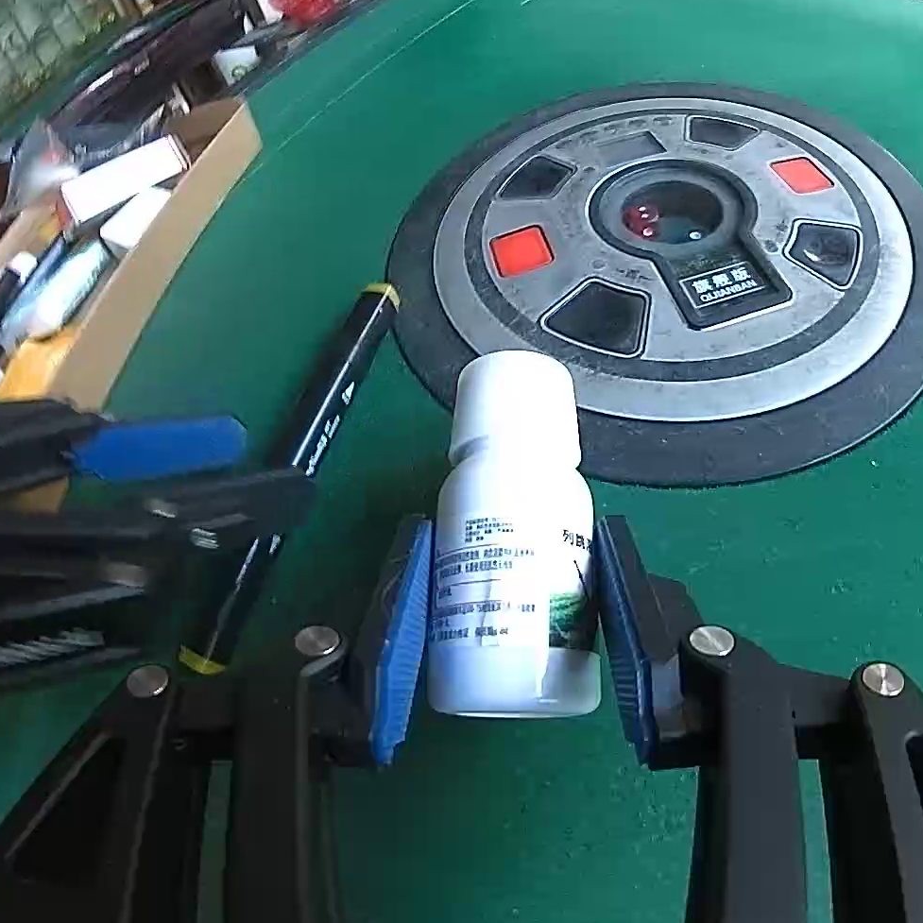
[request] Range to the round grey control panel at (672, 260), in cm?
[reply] approx. 20.0 cm
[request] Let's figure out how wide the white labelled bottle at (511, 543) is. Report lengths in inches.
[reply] approx. 1.2 in
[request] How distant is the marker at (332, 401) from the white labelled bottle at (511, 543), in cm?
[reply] approx. 10.2 cm
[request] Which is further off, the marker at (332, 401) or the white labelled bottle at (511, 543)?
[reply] the marker
